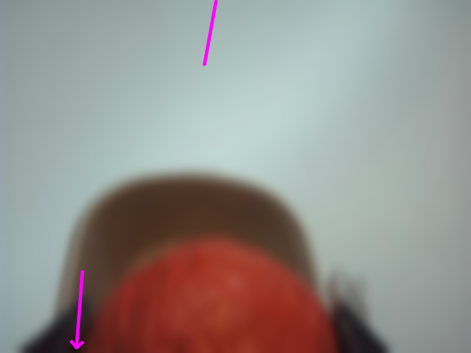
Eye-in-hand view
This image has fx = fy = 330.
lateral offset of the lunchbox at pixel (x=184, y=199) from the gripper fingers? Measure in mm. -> 23 to the left
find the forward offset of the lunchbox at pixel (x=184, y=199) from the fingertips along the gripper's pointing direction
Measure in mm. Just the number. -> 91
